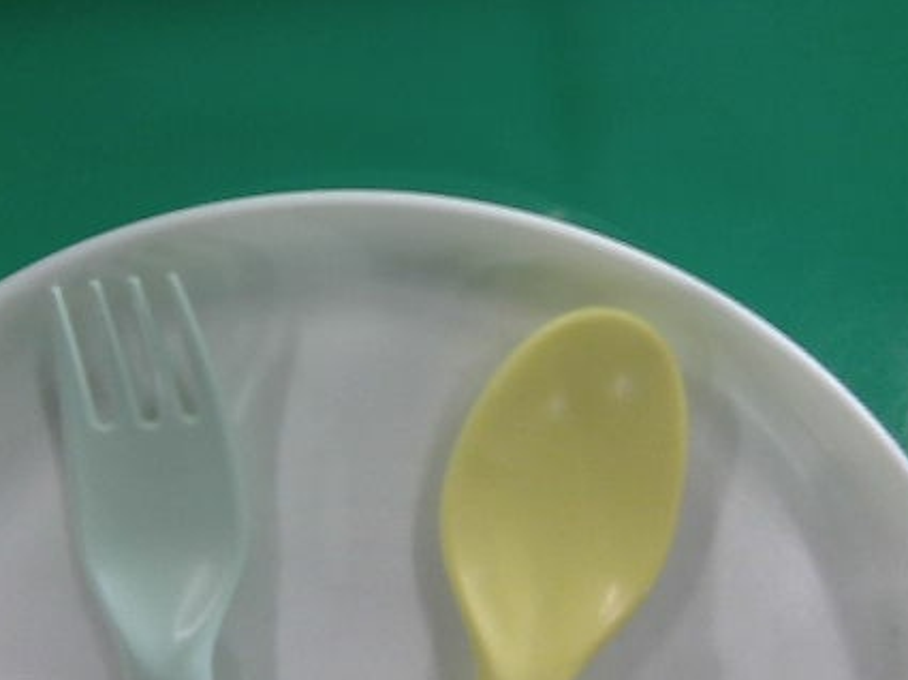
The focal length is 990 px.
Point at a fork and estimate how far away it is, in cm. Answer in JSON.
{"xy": [163, 520], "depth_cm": 14.6}
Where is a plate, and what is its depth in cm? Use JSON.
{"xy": [834, 559], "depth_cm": 14.4}
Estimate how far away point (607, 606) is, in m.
0.142
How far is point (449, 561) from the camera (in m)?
0.144
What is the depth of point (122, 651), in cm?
14.9
